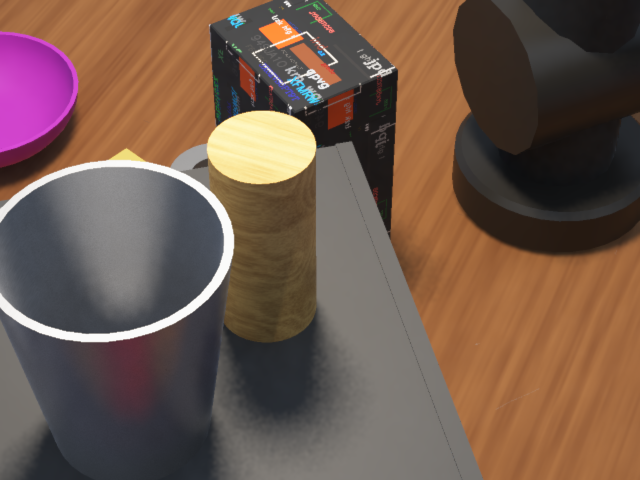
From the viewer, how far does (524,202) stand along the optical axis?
3.039ft

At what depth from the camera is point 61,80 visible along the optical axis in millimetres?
1029

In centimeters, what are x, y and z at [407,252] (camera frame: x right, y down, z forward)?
(5.5, 0.8, 94.5)

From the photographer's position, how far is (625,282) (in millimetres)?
927

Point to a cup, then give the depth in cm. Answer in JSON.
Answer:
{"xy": [116, 280], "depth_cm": 55.4}

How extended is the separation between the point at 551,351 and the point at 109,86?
0.373m

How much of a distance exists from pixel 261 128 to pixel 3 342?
13.6cm

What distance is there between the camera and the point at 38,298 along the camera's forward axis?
53.5cm

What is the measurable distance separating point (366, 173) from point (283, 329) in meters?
0.278

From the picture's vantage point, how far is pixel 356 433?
0.559 meters

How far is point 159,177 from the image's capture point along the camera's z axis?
1.716 feet

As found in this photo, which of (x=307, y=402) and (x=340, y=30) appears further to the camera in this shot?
(x=340, y=30)

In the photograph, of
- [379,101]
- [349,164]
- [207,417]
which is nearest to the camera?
[207,417]

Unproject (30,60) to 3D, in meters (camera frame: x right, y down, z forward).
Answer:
(-0.200, -0.124, 1.044)

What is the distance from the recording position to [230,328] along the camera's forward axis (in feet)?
1.947

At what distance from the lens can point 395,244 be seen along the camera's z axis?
3.117 ft

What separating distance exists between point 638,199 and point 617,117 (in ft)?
0.208

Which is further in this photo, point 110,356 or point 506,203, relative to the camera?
point 506,203
